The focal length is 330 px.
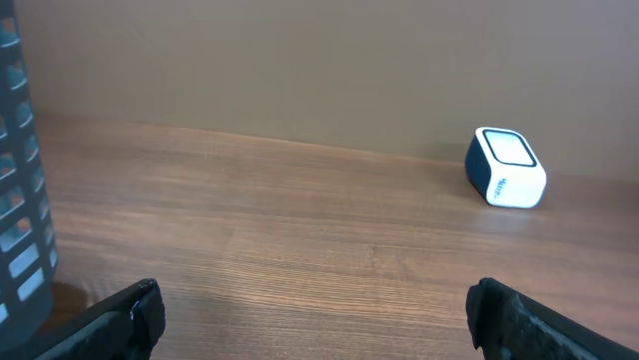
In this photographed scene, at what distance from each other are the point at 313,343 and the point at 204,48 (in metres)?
0.499

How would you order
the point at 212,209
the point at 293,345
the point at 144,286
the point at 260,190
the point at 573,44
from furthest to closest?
1. the point at 573,44
2. the point at 260,190
3. the point at 212,209
4. the point at 293,345
5. the point at 144,286

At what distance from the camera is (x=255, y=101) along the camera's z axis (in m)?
0.598

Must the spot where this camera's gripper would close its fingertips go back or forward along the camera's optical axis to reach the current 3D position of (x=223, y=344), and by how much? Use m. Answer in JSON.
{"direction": "forward", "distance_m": 0.165}

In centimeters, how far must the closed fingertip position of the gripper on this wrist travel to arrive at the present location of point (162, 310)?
4.7

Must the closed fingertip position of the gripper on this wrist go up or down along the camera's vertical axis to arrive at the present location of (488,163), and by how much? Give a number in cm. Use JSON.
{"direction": "up", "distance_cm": 6.0}

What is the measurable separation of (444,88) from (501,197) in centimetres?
21.2

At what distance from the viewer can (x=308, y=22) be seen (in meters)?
0.526

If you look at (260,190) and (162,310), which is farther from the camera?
(260,190)

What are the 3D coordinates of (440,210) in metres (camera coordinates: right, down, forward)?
(0.177, 0.044, 0.477)

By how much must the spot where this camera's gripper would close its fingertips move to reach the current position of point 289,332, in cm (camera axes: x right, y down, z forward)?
(-2.6, 9.6, 18.2)

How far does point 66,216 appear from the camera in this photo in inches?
14.47

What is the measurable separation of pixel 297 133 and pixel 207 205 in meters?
0.262

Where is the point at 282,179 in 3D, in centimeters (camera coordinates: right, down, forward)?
(-5.9, -0.2, 50.1)

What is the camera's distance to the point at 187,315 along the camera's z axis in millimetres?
278

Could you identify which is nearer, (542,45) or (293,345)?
(293,345)

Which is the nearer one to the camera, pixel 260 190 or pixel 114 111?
pixel 260 190

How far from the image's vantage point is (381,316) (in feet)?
0.993

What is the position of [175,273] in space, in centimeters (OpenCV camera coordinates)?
(-14.2, 9.1, 31.7)

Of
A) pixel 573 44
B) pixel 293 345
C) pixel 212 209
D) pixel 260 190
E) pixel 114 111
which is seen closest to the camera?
pixel 293 345

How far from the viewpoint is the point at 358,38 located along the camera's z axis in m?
0.535

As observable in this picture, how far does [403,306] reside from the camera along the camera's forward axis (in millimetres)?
316

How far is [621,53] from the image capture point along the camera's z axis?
0.529 meters

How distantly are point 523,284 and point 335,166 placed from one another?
1.037 ft

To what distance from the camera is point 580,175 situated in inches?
25.50

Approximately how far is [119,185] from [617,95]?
818mm

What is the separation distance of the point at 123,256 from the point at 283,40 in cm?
40.3
